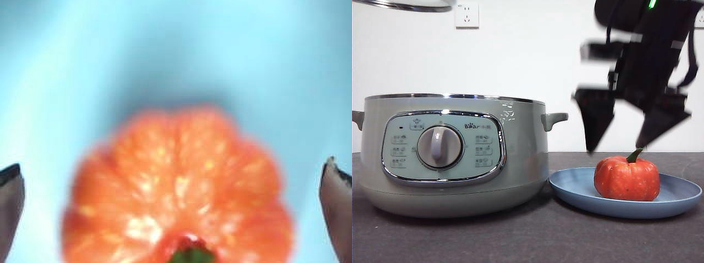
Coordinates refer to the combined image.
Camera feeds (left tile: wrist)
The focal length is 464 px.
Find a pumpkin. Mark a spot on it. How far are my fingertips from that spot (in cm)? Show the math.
Where the fingertips would meet: pixel (173, 175), depth ≈ 13.4 cm
Pumpkin: pixel (181, 227), depth ≈ 13.7 cm
Ahead = object depth - fingertip depth = 13.7 - 13.4 = 0.3 cm
Right of the fingertips ≈ 0.2 cm
Down from the fingertips ≈ 1.6 cm
Total distance = √(ahead² + right² + down²) = √(0.3² + 0.2² + 1.6²) = 1.6 cm
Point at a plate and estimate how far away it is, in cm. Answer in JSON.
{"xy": [176, 16], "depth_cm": 19.5}
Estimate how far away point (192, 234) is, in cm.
13.7
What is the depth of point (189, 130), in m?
0.14
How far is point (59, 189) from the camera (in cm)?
19.2
